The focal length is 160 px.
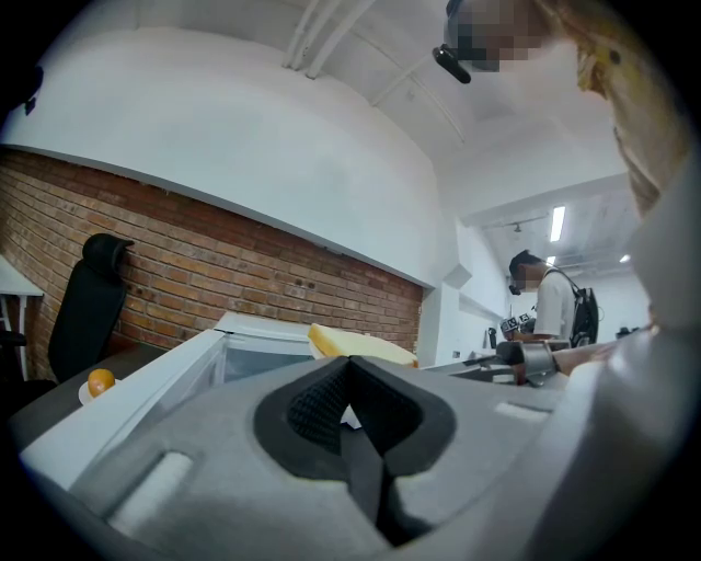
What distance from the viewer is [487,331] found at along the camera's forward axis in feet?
9.450

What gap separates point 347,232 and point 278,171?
0.478m

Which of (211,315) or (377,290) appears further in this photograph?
(377,290)

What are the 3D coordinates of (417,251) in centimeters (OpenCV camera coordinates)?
(53.6, -22.0, 126.2)

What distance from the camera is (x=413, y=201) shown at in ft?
4.353

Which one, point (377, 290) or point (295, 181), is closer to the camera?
point (295, 181)

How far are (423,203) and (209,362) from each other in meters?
1.745

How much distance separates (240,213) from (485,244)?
3.806 metres

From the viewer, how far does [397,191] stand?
1203 mm

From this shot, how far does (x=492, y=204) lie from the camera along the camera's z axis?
1216 mm

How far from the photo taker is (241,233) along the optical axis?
2.292 ft

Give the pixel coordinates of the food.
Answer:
(356, 344)

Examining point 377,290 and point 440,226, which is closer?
point 377,290

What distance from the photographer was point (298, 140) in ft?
2.488

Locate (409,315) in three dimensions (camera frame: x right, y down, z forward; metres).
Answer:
(0.496, 0.309, 1.350)

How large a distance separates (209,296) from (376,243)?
92.9cm

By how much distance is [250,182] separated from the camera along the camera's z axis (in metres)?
0.615

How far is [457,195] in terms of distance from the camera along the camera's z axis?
1518 mm
